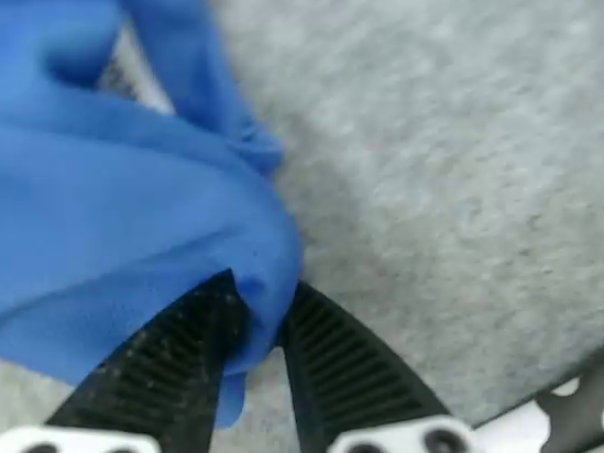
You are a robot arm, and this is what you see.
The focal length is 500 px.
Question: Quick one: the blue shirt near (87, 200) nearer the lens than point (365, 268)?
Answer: yes

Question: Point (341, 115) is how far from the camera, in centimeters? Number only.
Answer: 10.4

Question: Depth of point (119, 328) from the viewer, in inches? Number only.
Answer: 4.4

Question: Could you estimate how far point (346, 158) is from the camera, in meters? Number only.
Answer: 0.109

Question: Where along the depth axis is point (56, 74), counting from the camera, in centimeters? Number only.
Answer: 9.1

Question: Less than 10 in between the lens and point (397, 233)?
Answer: yes

